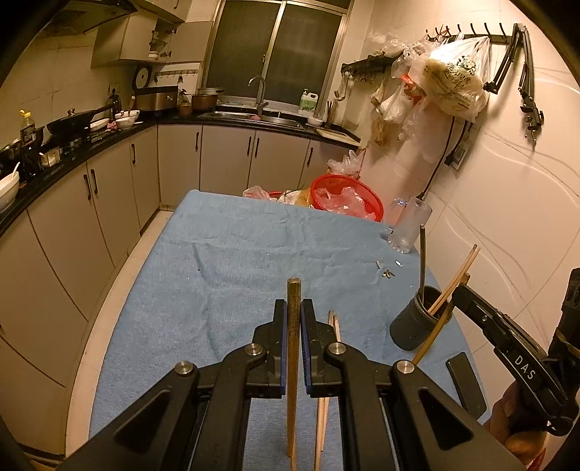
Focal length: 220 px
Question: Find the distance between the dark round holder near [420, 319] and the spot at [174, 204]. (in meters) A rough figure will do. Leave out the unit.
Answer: 1.83

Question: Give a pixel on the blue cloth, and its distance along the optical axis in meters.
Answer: [225, 260], 0.42 m

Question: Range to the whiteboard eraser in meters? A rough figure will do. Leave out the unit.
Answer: not in the image

